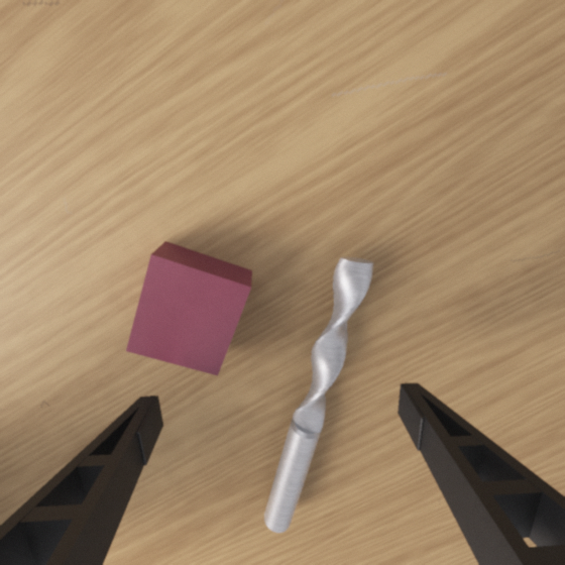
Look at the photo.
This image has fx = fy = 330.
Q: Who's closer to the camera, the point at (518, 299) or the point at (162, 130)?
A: the point at (162, 130)
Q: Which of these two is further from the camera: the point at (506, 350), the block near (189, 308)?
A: the point at (506, 350)
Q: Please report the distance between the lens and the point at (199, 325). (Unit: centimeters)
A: 9.8 centimetres
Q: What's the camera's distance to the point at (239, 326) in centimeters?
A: 11.6 centimetres
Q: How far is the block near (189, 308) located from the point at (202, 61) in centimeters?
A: 6.7 centimetres
